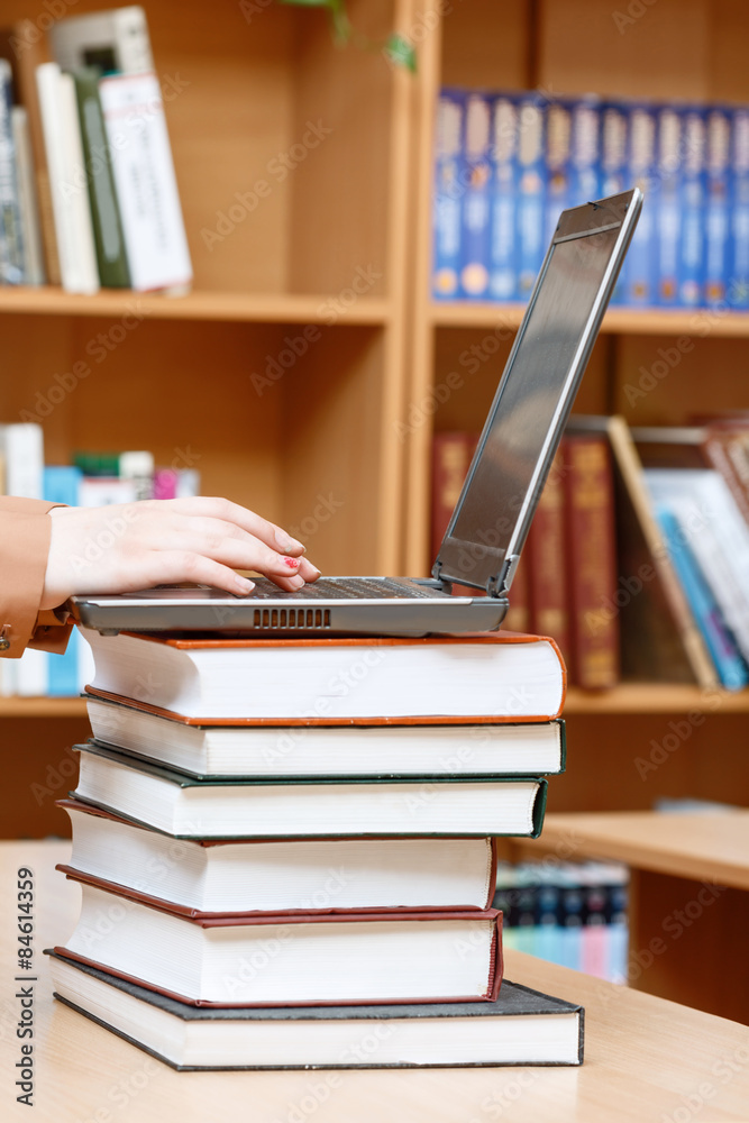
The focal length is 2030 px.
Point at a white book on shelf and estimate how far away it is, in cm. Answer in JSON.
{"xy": [67, 180], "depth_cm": 187.3}
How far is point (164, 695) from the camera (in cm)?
93.9
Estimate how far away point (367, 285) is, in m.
1.985
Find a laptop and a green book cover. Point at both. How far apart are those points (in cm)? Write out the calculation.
Laptop: pixel (478, 499), depth ≈ 102.6 cm
Green book cover: pixel (100, 184), depth ≈ 187.5 cm
Offset across the image ≈ 44.0 cm
Depth offset = 187.5 - 102.6 = 84.9 cm
Distance = √(offset across the image² + depth offset²) = √(44.0² + 84.9²) = 95.6 cm
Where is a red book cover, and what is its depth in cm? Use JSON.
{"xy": [300, 919], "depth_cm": 92.0}
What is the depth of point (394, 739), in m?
0.931
